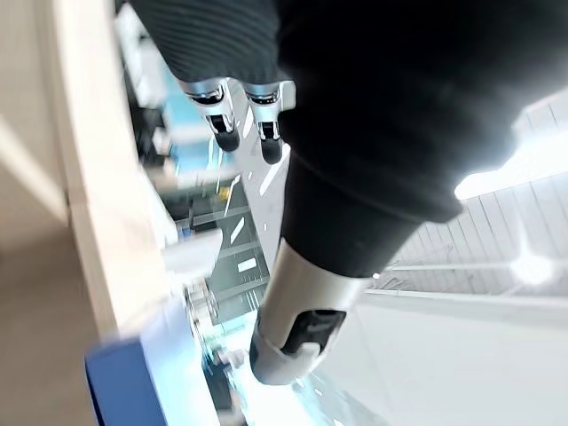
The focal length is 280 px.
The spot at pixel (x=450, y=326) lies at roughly seventy-three inches from the camera.
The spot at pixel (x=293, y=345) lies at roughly three inches from the camera.
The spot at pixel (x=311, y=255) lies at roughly three inches from the camera.
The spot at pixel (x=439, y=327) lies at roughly seventy-five inches from the camera.
